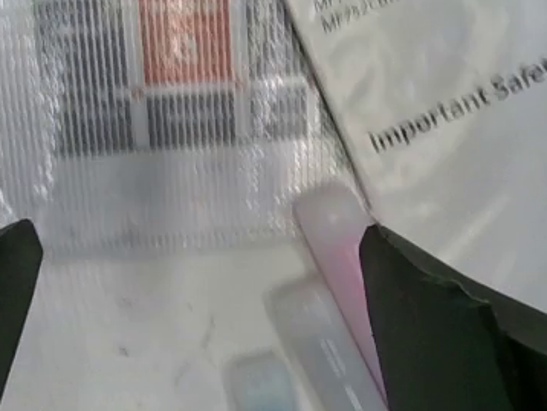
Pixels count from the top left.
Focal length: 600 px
Which sideways error, left or right from the camera's view, does the gripper have when the pink highlighter at (333, 219) is the reference? Left.
Which direction, left or right, in the camera's frame, would you tell someone to slide the gripper so it sits level with the pink highlighter at (333, 219) side to side? Right.
